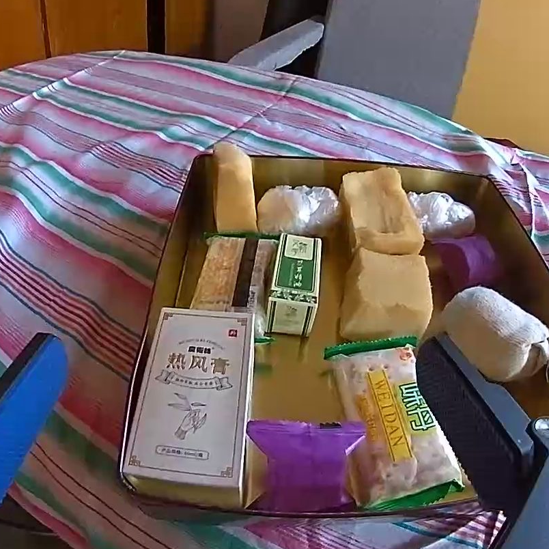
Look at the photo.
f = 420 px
the small green box seen at (293, 284) - width (millimetres): 33
deeper object, the gold tin tray seen at (526, 240) vs the white box seen at (192, 406): gold tin tray
the striped tablecloth seen at (25, 171)-the small green box seen at (293, 284) closer to camera: small green box
the yellow-green snack packet seen at (393, 425) z distance from camera (millimetres): 191
the beige cloth roll seen at (493, 332)-the purple packet seen at (302, 458) closer to camera: purple packet
